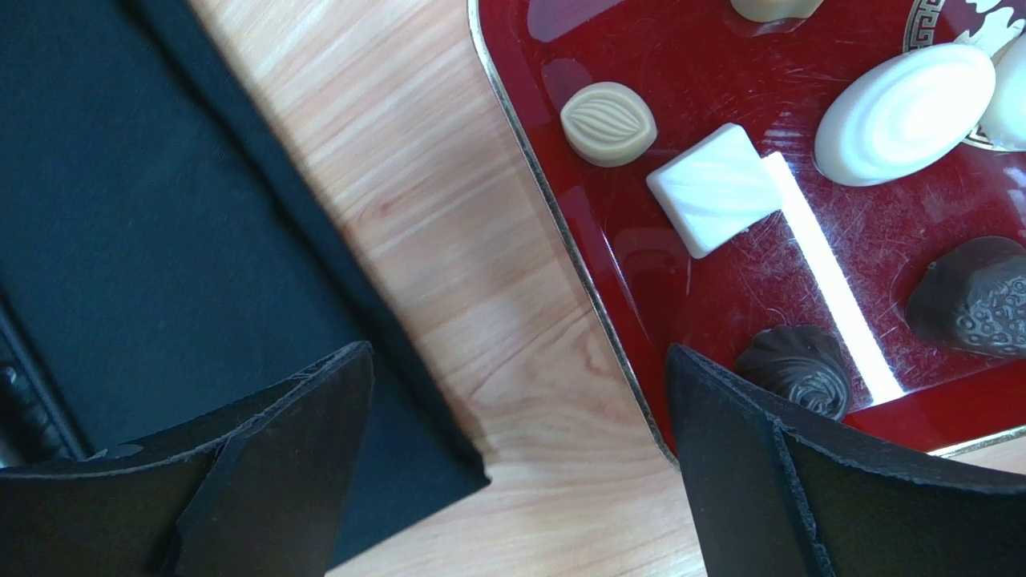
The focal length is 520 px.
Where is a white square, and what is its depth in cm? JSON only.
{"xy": [714, 189], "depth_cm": 13.1}
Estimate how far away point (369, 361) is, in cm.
14.5
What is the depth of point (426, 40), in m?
0.15
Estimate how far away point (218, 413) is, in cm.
9.2
